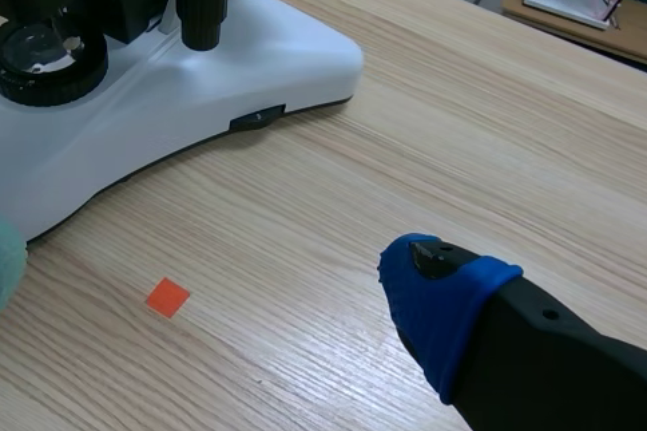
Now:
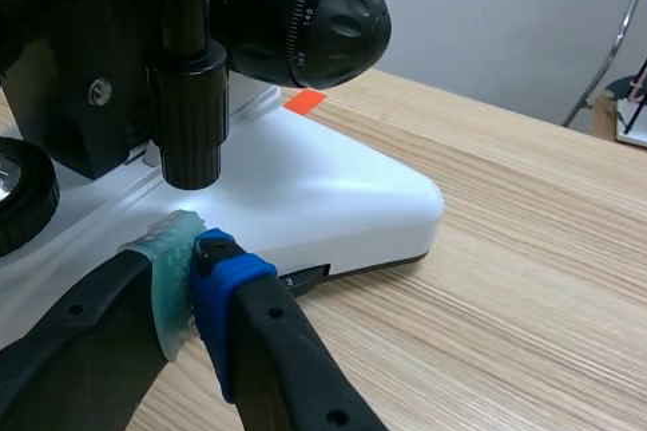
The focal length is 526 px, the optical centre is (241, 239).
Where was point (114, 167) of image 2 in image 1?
[140, 34]
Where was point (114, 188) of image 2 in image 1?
[142, 49]
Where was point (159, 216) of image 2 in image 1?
[173, 69]
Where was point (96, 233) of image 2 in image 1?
[135, 81]
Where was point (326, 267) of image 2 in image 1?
[283, 106]
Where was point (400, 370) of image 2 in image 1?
[331, 173]
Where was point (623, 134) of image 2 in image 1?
out of view
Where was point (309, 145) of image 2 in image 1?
[270, 16]
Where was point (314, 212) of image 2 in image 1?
[275, 66]
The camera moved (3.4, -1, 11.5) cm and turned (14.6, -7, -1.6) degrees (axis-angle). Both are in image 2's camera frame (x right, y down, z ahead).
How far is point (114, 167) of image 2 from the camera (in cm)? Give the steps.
Same point in image 1: (140, 34)
Lens distortion: small
Without the rotation = (140, 34) rotated by (-14.6, 7, 1.6) degrees = (213, 178)
Shift in x = 213 − 114 = 99 px
Pixels from centre = 213 − 241 = -28 px
Depth = (focal length × move right − pixels from centre × move ahead) ÷ shift = (526 × 3.4 − (-28) × 11.5) ÷ 99 = (1788.4 − (-322)) ÷ 99 = 2110.4 ÷ 99 = 21.3 cm
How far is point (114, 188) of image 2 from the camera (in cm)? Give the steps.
Same point in image 1: (142, 49)
Lens distortion: small
Without the rotation = (142, 49) rotated by (-14.6, 7, 1.6) degrees = (214, 191)
Shift in x = 214 − 114 = 100 px
Pixels from centre = 214 − 241 = -27 px
Depth = (focal length × move right − pixels from centre × move ahead) ÷ shift = (526 × 3.4 − (-27) × 11.5) ÷ 100 = (1788.4 − (-310.5)) ÷ 100 = 2098.9 ÷ 100 = 21.0 cm
